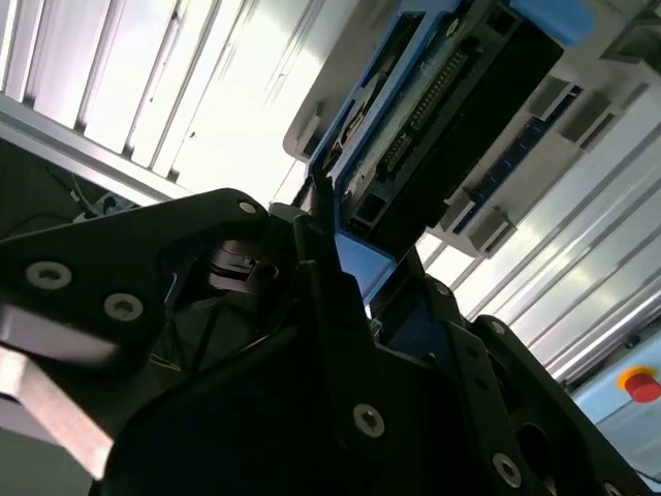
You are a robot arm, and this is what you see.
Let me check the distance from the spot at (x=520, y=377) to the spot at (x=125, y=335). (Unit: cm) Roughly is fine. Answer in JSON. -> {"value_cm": 9}
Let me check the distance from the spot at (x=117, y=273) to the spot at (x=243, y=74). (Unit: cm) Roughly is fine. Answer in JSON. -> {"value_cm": 27}
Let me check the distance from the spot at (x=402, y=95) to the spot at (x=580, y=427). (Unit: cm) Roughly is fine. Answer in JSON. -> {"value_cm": 10}
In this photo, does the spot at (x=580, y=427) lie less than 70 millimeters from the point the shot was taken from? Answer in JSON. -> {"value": false}
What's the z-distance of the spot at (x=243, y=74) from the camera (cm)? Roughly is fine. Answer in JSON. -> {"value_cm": 31}
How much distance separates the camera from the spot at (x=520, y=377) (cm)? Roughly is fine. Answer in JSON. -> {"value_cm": 10}
